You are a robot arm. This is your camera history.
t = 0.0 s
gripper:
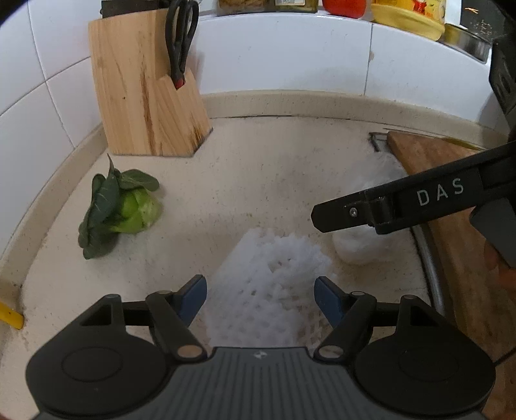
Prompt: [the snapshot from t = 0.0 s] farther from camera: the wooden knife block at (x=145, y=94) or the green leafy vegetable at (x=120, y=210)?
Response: the wooden knife block

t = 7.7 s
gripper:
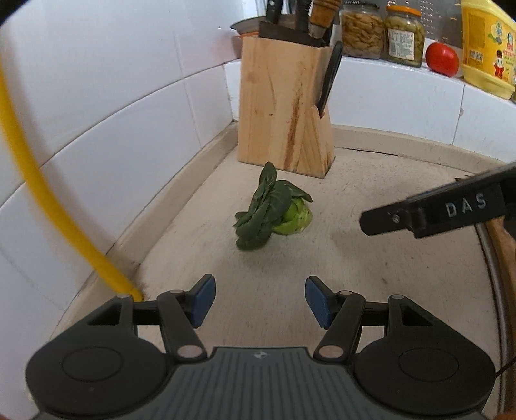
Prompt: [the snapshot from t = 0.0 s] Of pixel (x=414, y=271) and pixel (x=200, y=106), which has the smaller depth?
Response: pixel (x=414, y=271)

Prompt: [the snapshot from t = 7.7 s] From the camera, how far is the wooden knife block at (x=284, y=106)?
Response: 30 centimetres

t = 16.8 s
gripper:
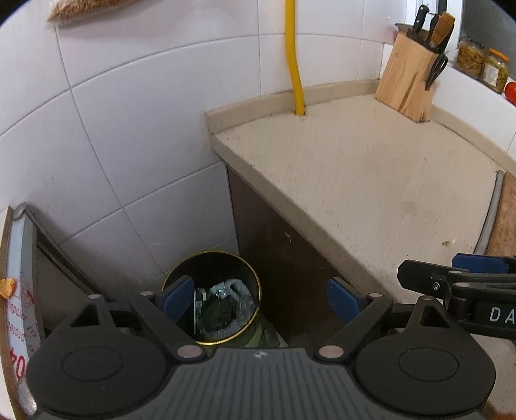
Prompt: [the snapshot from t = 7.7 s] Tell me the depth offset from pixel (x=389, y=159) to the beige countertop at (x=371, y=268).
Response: -15 centimetres

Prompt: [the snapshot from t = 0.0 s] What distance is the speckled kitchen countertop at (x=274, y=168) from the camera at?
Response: 27 centimetres

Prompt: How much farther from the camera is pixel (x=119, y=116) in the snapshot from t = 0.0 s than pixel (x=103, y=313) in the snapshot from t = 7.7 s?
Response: 18 centimetres

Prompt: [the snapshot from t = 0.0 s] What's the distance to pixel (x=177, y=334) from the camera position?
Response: 7 centimetres

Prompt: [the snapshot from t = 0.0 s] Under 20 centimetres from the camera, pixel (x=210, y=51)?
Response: no

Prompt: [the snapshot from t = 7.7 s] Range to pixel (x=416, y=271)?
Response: 22 centimetres

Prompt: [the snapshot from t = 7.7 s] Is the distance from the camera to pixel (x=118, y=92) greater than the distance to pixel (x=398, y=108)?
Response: no

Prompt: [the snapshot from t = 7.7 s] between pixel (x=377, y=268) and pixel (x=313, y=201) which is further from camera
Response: pixel (x=313, y=201)

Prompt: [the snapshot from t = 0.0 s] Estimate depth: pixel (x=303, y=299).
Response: 15 centimetres

